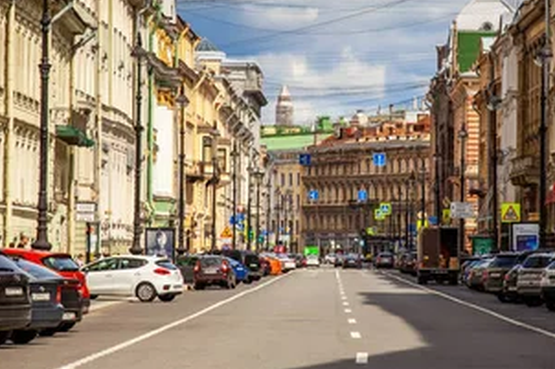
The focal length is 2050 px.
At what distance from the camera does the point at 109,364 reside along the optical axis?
2673cm

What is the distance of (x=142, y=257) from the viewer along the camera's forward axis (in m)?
61.0

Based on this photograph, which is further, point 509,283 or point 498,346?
point 509,283

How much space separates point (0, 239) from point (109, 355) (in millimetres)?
39490

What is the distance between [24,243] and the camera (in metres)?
68.1

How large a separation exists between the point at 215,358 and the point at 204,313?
21.2 meters

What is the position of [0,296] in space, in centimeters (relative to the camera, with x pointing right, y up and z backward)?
(-412, -167, -3070)

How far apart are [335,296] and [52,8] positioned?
802 inches

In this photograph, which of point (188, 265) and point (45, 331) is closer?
point (45, 331)

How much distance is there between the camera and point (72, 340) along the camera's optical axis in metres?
34.6

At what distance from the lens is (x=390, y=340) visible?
34118 mm

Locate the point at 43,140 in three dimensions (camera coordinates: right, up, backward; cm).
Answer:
(-631, 119, -5534)

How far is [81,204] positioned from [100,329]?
22.0m

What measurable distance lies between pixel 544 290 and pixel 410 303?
226 inches

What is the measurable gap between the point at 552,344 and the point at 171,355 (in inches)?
308

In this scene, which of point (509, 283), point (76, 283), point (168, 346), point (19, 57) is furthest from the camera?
point (19, 57)

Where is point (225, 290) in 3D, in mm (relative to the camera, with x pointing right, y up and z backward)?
(-1960, -3990, -76966)

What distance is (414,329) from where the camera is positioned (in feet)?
129

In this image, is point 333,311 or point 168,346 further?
point 333,311

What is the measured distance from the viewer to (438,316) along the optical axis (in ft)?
155

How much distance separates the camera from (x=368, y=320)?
4385 centimetres

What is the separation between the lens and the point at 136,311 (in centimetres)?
5149

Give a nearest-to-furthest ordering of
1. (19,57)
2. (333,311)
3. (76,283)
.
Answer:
(76,283) < (333,311) < (19,57)
